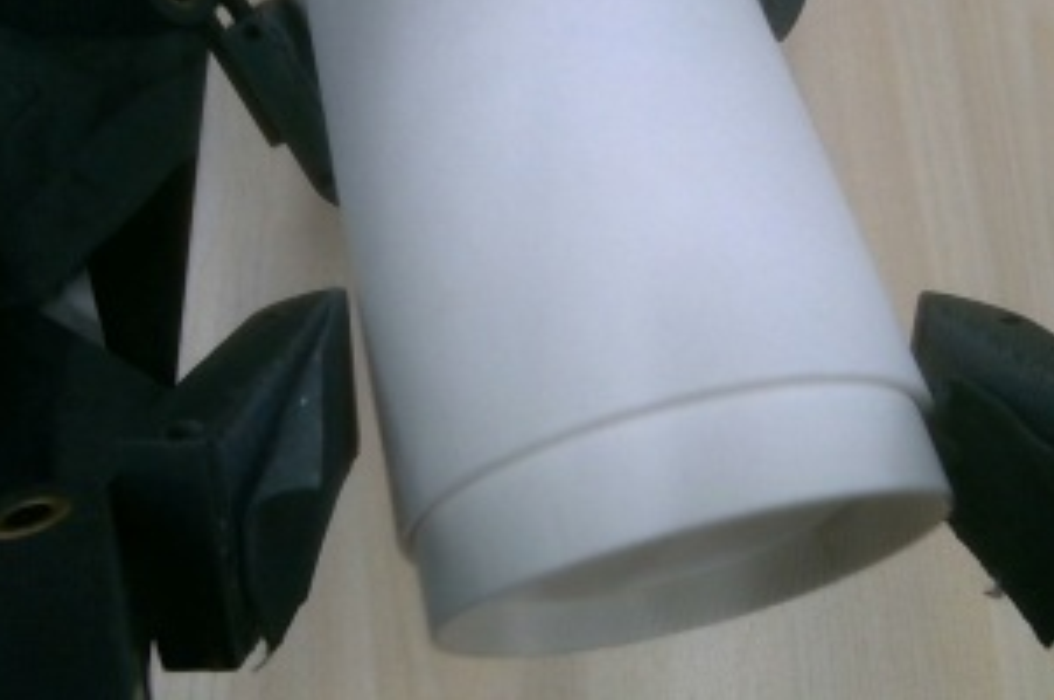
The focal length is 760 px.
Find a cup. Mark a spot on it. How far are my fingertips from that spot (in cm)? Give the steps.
Where the fingertips would meet: pixel (615, 324), depth: about 11.2 cm
Cup: pixel (600, 260), depth: about 6.9 cm
Ahead = object depth - fingertip depth = 6.9 - 11.2 = -4.3 cm
Right of the fingertips: about -0.5 cm
Down from the fingertips: about -0.8 cm
Distance = sqrt(ahead^2 + right^2 + down^2) = sqrt((-4.3)^2 + (-0.5)^2 + (-0.8)^2) = 4.4 cm
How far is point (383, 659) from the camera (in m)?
0.160
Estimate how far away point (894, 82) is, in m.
0.219
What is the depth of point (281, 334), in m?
0.082
